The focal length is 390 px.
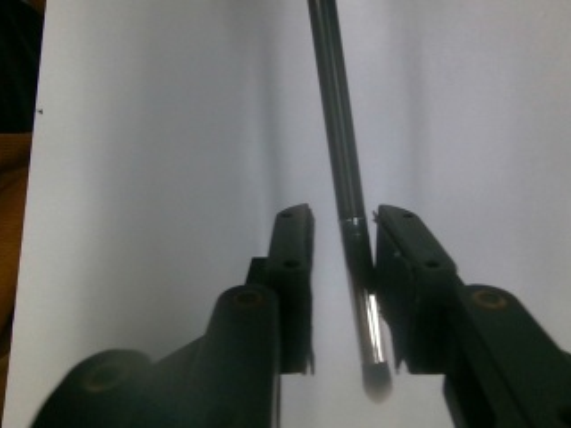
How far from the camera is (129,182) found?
172 millimetres

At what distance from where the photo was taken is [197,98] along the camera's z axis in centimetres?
17.0

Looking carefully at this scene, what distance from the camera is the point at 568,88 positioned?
0.169 m

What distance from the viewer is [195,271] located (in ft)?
0.565

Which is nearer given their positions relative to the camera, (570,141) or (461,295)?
(461,295)

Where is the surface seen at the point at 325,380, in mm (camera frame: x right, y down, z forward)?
(18, 75, 173)

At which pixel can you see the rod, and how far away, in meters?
(338, 116), 0.085 meters

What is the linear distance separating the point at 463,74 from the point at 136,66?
144 millimetres

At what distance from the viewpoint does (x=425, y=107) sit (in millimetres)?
170

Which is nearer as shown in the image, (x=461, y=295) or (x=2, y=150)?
(x=461, y=295)

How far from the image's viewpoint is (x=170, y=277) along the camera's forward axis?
0.172 m

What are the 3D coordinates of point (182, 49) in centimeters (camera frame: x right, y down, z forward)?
(-4.4, -7.1, 17.0)

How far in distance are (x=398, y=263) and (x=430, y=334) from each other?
0.047 ft

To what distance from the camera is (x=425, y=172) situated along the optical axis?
17.1 centimetres

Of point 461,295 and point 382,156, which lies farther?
point 382,156

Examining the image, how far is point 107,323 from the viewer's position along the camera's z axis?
17.3cm

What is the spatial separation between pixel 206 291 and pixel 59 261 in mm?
64

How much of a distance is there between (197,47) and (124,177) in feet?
0.212
